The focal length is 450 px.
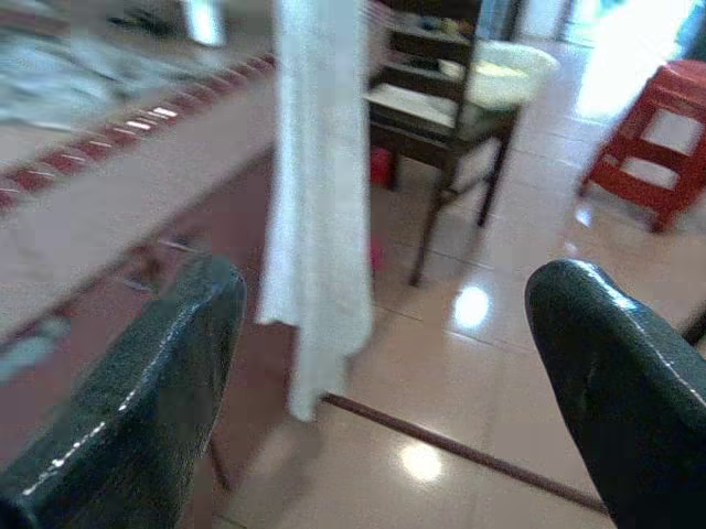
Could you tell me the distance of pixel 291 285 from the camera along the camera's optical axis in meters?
0.56

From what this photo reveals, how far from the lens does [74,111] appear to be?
0.29m

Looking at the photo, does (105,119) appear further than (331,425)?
No

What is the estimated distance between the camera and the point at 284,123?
0.45m

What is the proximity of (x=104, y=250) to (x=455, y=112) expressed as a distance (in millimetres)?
805

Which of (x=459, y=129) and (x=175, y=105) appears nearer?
(x=175, y=105)

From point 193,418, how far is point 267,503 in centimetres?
86.1

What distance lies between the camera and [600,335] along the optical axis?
0.07m

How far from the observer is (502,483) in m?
0.84

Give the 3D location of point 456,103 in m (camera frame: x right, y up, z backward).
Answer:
(0.210, 0.338, -0.929)

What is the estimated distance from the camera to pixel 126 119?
0.30 meters

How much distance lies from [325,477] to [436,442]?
0.23 metres

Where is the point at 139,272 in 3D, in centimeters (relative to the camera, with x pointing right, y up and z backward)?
(-18.4, -0.8, -37.6)

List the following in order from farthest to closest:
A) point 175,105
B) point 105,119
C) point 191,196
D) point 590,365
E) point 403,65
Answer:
point 403,65
point 191,196
point 175,105
point 105,119
point 590,365

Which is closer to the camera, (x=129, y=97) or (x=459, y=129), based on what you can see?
(x=129, y=97)

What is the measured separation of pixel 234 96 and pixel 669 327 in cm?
37.1

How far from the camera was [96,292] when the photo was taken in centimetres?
33.6

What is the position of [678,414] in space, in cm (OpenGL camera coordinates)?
(4.3, -2.0, -5.8)

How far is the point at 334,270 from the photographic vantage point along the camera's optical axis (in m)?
0.60

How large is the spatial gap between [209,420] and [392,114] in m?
1.05

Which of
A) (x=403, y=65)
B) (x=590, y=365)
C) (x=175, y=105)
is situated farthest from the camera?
(x=403, y=65)

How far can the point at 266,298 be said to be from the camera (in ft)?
1.92

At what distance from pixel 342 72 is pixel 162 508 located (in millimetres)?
451
